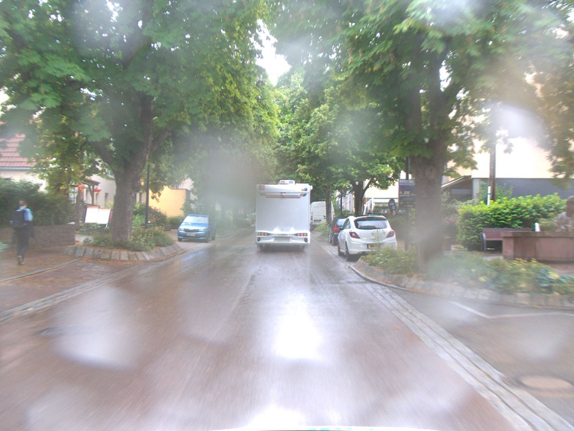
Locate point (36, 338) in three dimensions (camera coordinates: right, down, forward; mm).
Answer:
(-3081, 1440, 7202)

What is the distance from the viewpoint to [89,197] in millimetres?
38204

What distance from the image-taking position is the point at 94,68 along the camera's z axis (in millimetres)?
16750

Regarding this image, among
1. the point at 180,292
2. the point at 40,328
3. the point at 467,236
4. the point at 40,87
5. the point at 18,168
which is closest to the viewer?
the point at 40,328

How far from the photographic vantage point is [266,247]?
23.0 m

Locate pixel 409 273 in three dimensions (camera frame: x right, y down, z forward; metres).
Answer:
(2.68, 1.21, 12.61)

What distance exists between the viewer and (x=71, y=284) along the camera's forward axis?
12.8 meters

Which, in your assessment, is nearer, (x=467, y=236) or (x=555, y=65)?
(x=555, y=65)

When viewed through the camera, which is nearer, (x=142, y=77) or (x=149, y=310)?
(x=149, y=310)

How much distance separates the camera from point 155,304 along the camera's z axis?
9.85m

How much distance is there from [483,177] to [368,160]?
663cm

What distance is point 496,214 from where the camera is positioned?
22.1 metres

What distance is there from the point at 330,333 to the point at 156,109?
15.3 metres

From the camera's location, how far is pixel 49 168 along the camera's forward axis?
24.6 meters

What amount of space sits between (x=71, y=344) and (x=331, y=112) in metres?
25.5

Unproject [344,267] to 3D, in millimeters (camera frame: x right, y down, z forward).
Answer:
(1635, 1394, 16284)

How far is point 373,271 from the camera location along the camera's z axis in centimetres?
1427

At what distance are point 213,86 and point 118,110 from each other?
454 centimetres

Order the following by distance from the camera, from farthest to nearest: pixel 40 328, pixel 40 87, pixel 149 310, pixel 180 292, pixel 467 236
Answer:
pixel 467 236
pixel 40 87
pixel 180 292
pixel 149 310
pixel 40 328

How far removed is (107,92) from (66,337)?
1276 centimetres

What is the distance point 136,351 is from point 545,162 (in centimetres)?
3029

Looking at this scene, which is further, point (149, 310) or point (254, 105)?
point (254, 105)

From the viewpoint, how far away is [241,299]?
10.4 m
